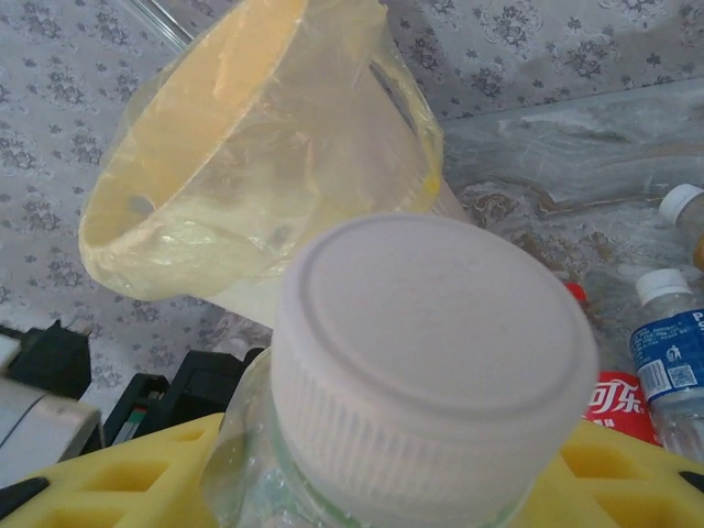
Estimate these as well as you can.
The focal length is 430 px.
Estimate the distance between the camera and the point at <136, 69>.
66.2 centimetres or so.
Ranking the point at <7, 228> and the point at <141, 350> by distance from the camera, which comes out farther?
The point at <141, 350>, by depth.
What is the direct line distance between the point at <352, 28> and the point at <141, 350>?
Roughly 65.0 centimetres.
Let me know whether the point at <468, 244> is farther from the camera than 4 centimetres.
Yep
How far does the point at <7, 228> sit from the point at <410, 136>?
57.4 centimetres
